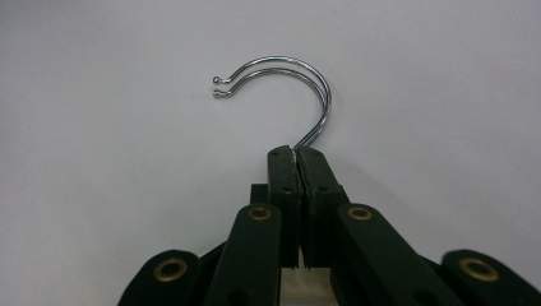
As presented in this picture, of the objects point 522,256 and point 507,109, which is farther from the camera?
point 507,109

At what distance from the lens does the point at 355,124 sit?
4.67 inches

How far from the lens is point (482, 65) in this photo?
0.415 feet

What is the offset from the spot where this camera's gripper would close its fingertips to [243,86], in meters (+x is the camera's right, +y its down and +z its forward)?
(-0.022, -0.038, 0.019)

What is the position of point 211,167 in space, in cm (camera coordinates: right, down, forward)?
(-2.4, 0.6, 11.5)

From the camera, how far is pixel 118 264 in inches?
3.97

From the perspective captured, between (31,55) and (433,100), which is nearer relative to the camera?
(433,100)

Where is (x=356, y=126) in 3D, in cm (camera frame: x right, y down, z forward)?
(3.7, -1.1, 11.8)

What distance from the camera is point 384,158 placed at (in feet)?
0.364

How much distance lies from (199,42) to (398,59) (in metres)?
0.100

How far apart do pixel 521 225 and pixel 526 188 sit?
0.049 feet

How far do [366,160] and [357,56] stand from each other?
0.180 feet

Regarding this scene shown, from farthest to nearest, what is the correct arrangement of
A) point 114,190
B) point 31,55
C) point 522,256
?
1. point 31,55
2. point 114,190
3. point 522,256

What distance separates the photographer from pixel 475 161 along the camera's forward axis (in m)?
0.108

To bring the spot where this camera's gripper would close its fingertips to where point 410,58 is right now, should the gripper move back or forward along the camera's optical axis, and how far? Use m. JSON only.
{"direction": "forward", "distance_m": 0.019}

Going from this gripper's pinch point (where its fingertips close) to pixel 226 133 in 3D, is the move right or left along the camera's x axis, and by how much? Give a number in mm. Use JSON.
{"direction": "left", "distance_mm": 28}

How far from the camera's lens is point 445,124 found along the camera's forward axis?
0.115m

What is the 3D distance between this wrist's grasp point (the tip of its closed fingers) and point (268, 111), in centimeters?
2.9

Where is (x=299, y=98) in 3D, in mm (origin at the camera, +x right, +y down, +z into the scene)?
(13, -25, 126)

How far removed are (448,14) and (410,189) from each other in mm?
100

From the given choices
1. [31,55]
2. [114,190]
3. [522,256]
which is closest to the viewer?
[522,256]

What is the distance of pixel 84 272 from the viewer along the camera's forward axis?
0.330ft

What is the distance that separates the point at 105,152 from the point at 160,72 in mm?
48

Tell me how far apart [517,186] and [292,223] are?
3.61 inches

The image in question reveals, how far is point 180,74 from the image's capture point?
13.8cm

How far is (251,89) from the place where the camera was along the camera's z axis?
0.130 meters

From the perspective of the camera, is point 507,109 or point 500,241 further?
point 507,109
